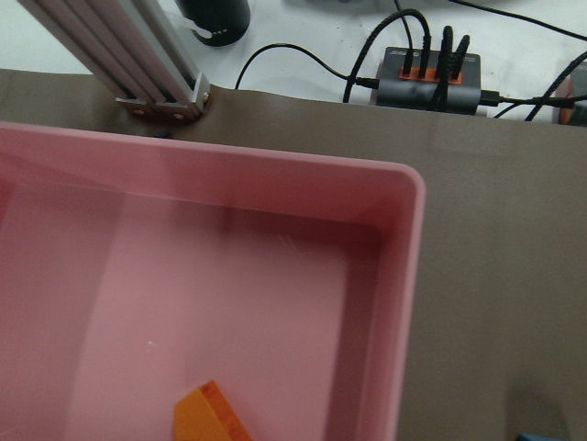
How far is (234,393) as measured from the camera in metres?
0.290

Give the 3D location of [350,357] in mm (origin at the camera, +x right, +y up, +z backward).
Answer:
(38, -93, -286)

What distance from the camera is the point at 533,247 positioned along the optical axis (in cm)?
28.7

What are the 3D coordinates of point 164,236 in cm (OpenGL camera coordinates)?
(-9.9, -1.3, -32.2)

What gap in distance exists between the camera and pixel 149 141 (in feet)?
0.758

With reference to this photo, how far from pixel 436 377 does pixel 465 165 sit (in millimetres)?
148

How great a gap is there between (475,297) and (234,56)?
35.9 cm

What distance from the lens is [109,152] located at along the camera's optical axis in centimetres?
25.3

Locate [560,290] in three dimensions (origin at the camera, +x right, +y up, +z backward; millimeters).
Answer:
(176, -47, -279)

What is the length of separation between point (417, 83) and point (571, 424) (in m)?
0.300

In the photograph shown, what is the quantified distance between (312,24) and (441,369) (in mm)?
381

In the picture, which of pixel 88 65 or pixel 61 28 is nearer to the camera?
pixel 61 28

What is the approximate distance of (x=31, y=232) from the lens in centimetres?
33.7

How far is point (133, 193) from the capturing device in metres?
0.334

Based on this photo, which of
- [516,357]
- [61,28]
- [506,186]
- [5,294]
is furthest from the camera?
[5,294]

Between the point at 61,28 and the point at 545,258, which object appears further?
the point at 545,258

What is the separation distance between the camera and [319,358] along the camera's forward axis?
288 mm

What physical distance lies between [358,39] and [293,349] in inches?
13.38

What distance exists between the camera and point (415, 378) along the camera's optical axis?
278 millimetres

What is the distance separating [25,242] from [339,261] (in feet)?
0.816

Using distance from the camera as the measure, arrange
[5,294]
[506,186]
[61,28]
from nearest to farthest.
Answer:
1. [61,28]
2. [506,186]
3. [5,294]

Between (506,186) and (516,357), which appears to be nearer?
(516,357)

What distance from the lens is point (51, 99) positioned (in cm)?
36.6
